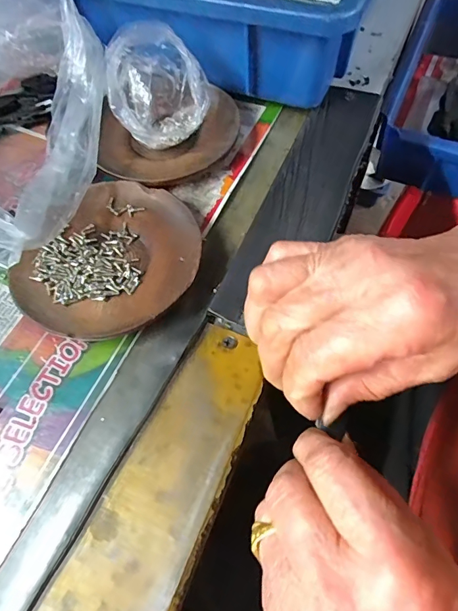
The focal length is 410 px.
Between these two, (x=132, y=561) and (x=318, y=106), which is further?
(x=318, y=106)

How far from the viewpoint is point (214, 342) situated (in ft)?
0.795

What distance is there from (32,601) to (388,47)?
0.480m

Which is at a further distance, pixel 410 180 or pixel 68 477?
pixel 410 180

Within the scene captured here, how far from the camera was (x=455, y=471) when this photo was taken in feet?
0.902

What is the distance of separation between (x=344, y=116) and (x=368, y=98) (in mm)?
28

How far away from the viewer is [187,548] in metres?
0.189

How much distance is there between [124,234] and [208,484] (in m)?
0.162

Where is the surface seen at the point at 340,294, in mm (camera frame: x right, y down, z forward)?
(43, -4, 161)

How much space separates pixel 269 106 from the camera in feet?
1.087

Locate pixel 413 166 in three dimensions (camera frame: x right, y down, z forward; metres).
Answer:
(0.195, -0.147, 0.435)

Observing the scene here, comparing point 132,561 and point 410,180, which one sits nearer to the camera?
point 132,561

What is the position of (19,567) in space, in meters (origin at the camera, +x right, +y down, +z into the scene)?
(-0.095, 0.118, 0.190)

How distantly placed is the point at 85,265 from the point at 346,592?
0.706 ft

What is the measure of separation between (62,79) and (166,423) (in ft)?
0.866

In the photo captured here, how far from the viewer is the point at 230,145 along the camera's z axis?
11.89 inches

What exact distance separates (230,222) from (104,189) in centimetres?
8.9

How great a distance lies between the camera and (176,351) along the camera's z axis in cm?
23.4

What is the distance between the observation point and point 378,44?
381 millimetres

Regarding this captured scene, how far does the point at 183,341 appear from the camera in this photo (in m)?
0.238

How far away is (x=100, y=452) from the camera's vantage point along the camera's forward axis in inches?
8.32

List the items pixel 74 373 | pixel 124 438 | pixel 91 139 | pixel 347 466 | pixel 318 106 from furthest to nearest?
pixel 318 106 → pixel 91 139 → pixel 74 373 → pixel 124 438 → pixel 347 466

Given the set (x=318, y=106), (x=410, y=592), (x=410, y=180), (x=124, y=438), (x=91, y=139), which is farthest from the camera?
(x=410, y=180)
